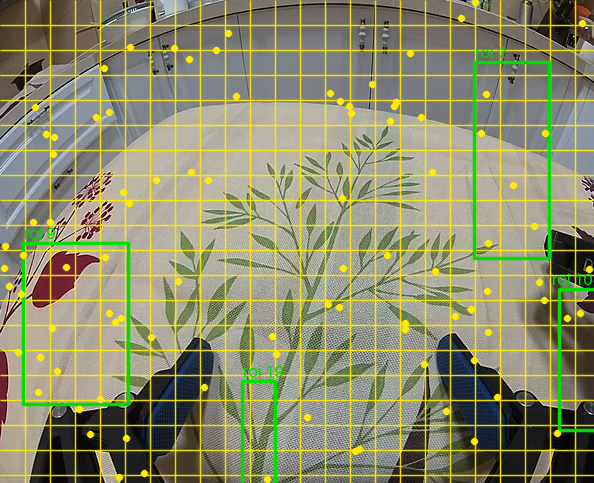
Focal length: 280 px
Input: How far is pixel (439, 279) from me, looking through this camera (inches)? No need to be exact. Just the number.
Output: 5
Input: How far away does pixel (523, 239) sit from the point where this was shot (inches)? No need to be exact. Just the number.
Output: 5
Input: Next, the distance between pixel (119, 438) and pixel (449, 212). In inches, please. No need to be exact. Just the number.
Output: 8
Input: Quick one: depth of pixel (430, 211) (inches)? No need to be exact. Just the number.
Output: 6
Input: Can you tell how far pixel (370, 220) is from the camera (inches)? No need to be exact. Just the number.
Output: 6
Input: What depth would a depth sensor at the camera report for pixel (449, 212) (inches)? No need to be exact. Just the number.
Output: 6
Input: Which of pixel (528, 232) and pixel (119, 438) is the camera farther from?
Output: pixel (528, 232)
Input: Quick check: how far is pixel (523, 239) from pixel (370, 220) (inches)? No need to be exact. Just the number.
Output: 4
